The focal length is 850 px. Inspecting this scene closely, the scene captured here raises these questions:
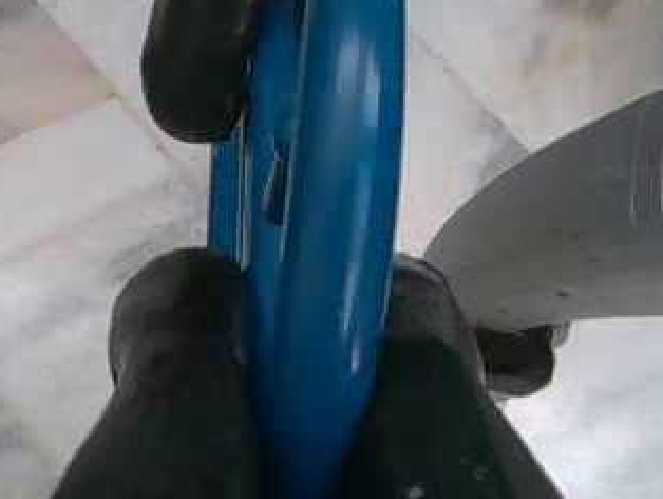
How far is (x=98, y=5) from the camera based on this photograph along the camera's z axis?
0.92 m

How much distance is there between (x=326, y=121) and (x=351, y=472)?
2.7 centimetres

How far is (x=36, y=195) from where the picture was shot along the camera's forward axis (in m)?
0.84

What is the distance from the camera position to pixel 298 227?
6.9 centimetres

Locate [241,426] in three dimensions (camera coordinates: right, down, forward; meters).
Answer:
(-0.007, 0.013, 0.062)

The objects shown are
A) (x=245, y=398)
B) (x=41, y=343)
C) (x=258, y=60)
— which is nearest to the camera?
(x=245, y=398)

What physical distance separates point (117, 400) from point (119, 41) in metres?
0.91

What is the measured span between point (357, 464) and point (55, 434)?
2.495ft

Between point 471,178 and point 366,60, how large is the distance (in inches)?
34.46

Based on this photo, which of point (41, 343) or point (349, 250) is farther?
point (41, 343)

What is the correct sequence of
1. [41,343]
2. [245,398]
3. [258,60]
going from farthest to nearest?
[41,343] → [258,60] → [245,398]

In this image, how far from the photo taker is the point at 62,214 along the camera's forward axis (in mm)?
835

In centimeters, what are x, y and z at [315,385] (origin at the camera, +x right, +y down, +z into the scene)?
(-0.1, 1.1, 6.7)

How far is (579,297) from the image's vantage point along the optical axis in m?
0.37

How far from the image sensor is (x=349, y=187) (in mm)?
68

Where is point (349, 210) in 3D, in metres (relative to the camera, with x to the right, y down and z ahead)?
(0.001, -0.003, 0.068)

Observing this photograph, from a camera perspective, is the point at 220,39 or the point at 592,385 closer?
the point at 220,39

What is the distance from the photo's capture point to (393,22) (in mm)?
71

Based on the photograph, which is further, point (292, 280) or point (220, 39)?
point (220, 39)

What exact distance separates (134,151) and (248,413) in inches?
33.08

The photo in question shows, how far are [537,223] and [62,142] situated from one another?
619mm

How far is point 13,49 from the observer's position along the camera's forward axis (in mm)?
886

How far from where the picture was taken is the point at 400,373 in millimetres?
69
